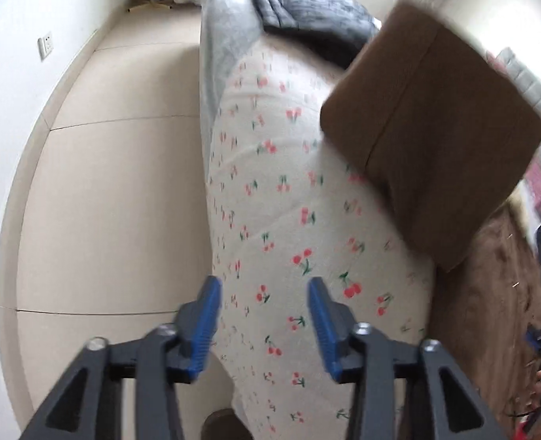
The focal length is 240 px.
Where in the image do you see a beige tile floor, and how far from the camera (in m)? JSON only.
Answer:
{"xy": [114, 211], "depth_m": 0.546}

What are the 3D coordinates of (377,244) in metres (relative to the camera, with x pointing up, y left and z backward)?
(-0.016, -0.071, -0.150)

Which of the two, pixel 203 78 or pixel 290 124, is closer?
pixel 290 124

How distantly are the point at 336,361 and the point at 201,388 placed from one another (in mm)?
608

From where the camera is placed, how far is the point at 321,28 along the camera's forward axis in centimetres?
26.2

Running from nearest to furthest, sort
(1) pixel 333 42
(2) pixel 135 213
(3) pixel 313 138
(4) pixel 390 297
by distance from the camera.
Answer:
(4) pixel 390 297, (3) pixel 313 138, (1) pixel 333 42, (2) pixel 135 213

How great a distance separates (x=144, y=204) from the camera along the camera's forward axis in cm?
58.0

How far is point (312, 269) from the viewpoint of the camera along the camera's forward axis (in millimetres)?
155

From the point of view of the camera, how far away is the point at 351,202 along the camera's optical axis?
0.530ft

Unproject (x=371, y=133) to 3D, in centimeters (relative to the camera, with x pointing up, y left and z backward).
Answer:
(6.0, -7.0, -15.1)

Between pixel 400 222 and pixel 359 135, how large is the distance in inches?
2.69

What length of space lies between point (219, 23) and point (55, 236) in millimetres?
644

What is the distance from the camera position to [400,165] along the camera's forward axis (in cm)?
14.5

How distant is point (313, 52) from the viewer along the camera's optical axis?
10.60 inches

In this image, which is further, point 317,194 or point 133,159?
point 133,159

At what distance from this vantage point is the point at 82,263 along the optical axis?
0.47 m

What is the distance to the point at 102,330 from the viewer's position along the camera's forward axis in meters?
0.44

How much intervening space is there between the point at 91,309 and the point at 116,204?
28.3cm
